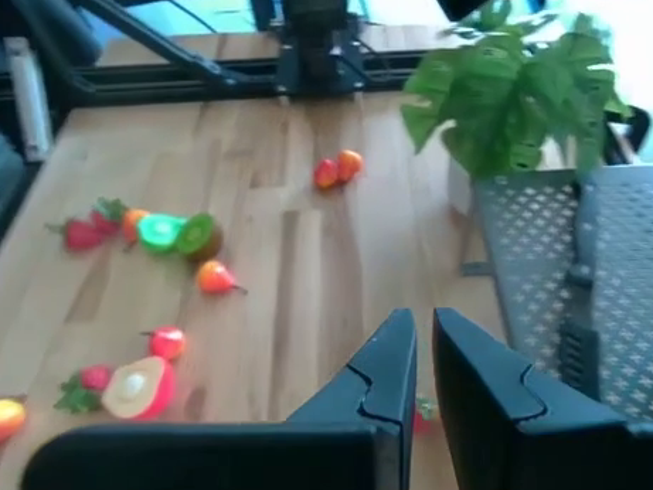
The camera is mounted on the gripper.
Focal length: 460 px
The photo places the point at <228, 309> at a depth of 0.479 m.
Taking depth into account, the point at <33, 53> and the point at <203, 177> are 0.279 m apart.
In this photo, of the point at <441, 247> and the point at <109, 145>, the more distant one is the point at <109, 145>.
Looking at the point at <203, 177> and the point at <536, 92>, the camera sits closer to the point at <536, 92>.
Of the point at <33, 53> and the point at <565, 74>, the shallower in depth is the point at <565, 74>.
